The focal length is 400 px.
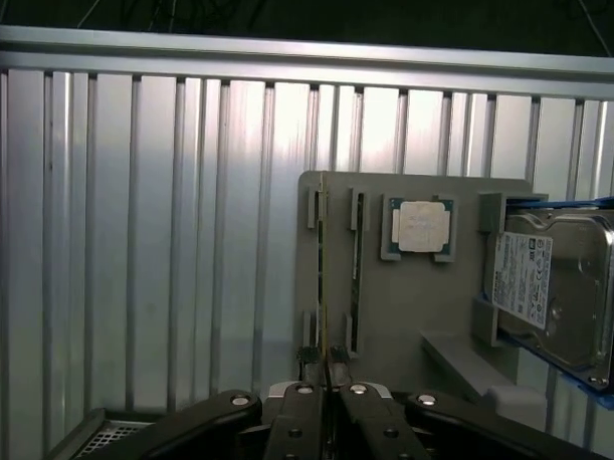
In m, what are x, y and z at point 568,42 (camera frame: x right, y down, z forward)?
(0.747, -0.536, 1.137)

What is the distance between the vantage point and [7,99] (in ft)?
1.156

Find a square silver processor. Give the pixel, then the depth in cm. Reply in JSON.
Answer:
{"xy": [423, 227], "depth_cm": 34.0}

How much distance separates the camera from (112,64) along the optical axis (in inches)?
13.86

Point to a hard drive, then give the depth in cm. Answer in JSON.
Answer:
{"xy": [554, 292], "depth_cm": 25.3}

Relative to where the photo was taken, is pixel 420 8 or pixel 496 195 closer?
pixel 496 195

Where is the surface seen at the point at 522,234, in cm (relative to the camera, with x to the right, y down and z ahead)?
(15.9, 0.3, 29.3)

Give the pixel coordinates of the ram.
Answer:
[323,281]

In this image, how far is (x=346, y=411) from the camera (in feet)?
0.323

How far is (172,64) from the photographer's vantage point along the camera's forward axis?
35.2 cm

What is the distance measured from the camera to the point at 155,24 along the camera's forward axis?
44.88 inches

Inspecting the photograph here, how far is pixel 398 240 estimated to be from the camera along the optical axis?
1.121 ft

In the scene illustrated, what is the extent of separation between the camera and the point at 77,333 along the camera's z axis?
14.28 inches

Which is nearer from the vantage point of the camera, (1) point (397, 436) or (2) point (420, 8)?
(1) point (397, 436)

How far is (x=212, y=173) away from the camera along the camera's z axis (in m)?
0.357

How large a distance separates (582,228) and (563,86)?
0.628ft

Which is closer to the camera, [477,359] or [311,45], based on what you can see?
[477,359]

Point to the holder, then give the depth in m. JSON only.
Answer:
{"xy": [412, 310], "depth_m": 0.357}

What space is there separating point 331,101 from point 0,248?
33.1cm

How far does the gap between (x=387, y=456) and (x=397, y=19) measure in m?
1.238

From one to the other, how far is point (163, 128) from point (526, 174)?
0.331 m
